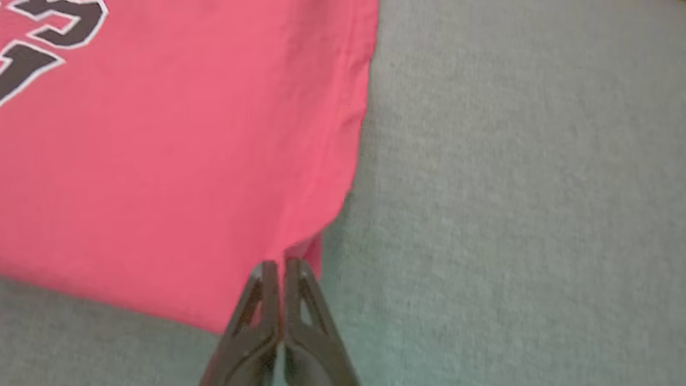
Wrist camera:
Where in the image can you see the jersey?
Answer:
(27, 95)
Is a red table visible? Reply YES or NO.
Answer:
NO.
